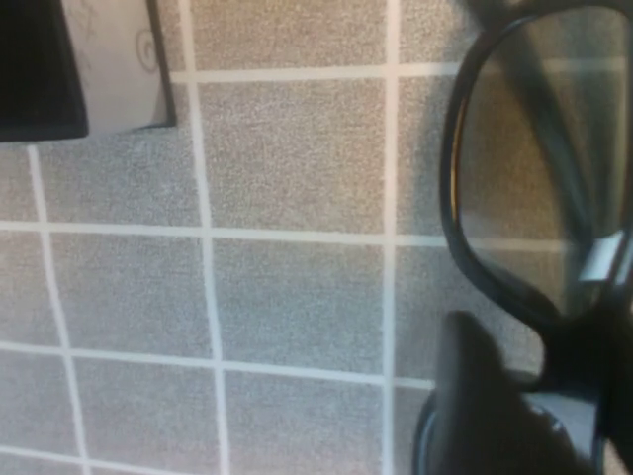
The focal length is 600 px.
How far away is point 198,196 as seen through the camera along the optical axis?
15.8 centimetres

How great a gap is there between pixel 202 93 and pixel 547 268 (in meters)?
0.093

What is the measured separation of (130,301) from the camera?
173mm

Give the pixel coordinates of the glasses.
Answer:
(465, 198)

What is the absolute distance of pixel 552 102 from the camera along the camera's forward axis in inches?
5.11

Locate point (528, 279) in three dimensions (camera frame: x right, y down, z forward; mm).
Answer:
(51, 7, 143)

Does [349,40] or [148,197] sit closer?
[349,40]

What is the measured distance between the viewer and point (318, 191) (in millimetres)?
149

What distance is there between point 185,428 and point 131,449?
2.2 centimetres

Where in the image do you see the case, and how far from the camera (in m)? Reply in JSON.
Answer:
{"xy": [40, 69], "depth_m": 0.119}

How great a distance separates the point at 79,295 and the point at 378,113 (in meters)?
0.101

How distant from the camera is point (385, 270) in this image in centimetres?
15.2

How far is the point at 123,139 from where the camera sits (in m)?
0.158

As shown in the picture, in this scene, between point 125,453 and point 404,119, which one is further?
point 125,453

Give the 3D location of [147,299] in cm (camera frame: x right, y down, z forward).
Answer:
(-4.7, 1.4, 17.1)

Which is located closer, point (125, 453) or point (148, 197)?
point (148, 197)

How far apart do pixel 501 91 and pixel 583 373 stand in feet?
0.206

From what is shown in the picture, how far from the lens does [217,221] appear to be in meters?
0.159

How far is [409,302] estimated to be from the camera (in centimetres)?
15.3
